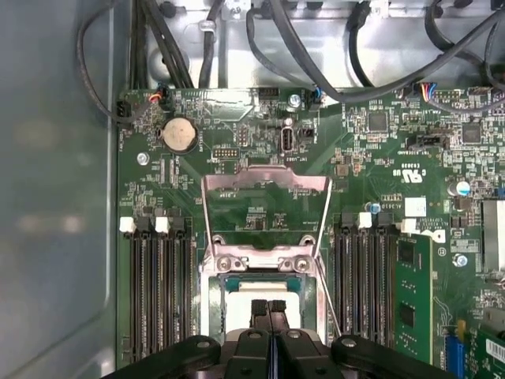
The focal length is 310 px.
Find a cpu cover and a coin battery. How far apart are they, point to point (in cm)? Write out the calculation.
Cpu cover: at (265, 175), depth: about 19.3 cm
Coin battery: at (179, 134), depth: about 18.9 cm
Gap across the image: about 5.8 cm
Depth gap = 19.3 - 18.9 = 0.4 cm
Distance = sqrt(gap across the image^2 + depth gap^2) = sqrt(5.8^2 + 0.4^2) = 5.8 cm
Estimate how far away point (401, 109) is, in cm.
19.4
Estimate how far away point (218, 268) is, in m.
0.187
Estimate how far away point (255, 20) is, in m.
0.210
